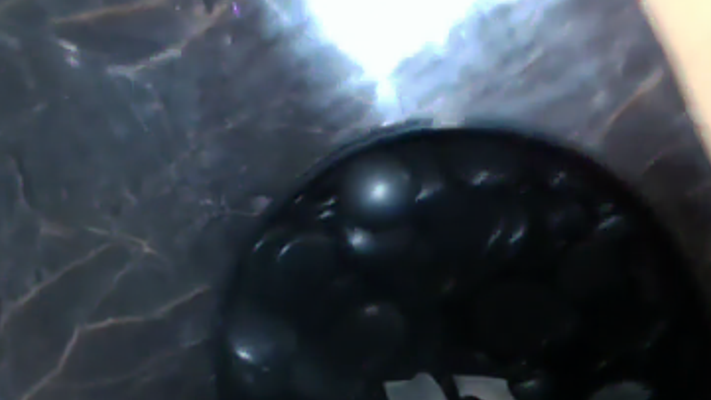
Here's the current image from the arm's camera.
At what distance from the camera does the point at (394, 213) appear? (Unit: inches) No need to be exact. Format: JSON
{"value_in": 9}

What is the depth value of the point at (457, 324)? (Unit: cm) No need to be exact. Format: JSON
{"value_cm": 24}

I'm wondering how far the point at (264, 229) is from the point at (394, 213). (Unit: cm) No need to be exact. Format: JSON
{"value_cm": 3}

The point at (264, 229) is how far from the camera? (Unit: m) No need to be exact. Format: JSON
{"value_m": 0.23}

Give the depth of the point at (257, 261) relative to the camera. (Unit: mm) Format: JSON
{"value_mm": 228}

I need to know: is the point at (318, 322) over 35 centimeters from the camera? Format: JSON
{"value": false}

